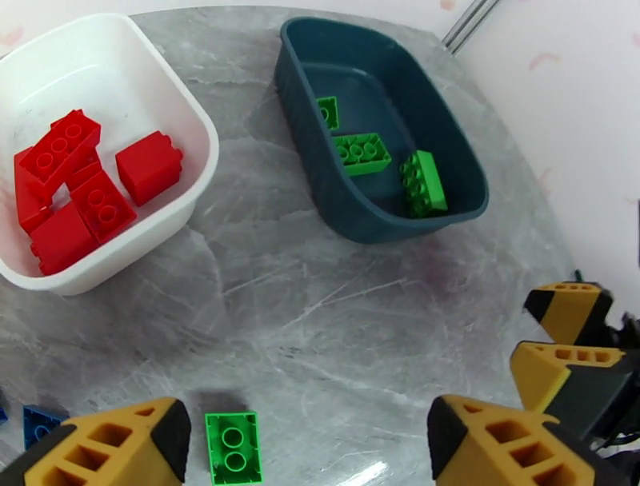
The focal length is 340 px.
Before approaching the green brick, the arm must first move 49 millimeters to the left and 103 millimeters down.
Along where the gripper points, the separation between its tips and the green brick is 41 millimeters.
